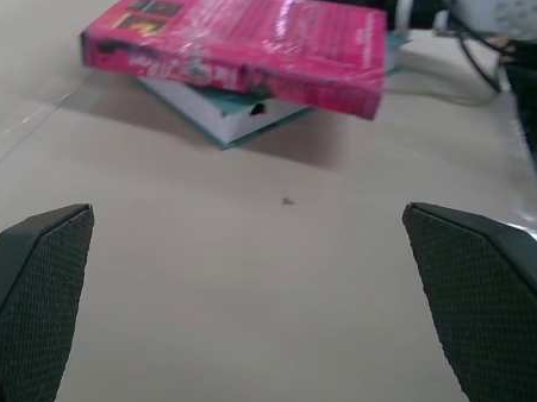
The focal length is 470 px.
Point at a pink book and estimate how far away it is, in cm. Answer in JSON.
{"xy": [239, 33], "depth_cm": 37.8}
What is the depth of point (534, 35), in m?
0.416
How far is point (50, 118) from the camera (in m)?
0.365
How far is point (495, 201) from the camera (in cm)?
33.1
